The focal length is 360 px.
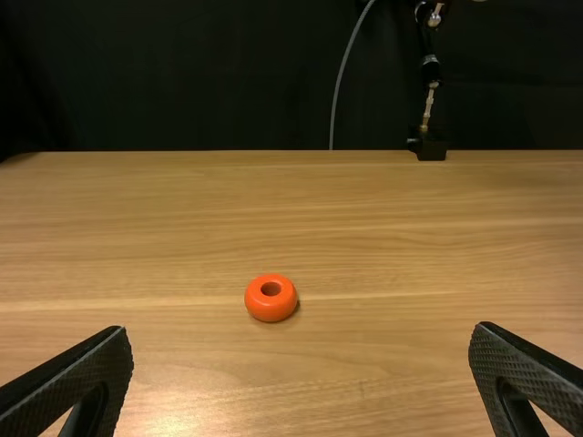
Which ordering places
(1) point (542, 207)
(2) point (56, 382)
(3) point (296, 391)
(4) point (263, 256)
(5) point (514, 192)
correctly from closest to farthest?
1. (2) point (56, 382)
2. (3) point (296, 391)
3. (4) point (263, 256)
4. (1) point (542, 207)
5. (5) point (514, 192)

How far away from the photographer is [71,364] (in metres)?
0.07

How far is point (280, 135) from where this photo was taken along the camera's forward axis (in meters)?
0.69

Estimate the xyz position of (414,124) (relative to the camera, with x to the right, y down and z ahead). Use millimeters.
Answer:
(233, -181, 694)

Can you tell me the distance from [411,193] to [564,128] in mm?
493

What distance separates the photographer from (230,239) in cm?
38.6

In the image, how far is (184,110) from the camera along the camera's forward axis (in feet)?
2.16

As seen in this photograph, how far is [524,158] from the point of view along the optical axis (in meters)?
0.61

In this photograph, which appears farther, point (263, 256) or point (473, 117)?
point (473, 117)

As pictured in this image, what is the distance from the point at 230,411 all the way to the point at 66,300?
0.594 feet

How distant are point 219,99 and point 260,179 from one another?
9.11 inches

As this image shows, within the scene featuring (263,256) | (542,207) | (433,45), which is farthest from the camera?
(433,45)

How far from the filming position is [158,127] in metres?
0.67

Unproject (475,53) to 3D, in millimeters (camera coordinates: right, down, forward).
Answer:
(338, -307, 661)

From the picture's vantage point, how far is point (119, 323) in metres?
0.28

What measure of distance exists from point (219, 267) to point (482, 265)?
0.26 metres

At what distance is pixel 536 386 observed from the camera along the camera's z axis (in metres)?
0.06

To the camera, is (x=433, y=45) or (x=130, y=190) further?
(x=433, y=45)

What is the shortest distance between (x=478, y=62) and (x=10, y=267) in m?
0.78

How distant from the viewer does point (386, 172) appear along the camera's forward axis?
0.55 meters

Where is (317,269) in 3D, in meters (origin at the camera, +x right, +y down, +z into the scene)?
(0.022, 0.052, 0.346)

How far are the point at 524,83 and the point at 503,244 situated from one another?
0.47 m

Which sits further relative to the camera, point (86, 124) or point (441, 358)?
point (86, 124)
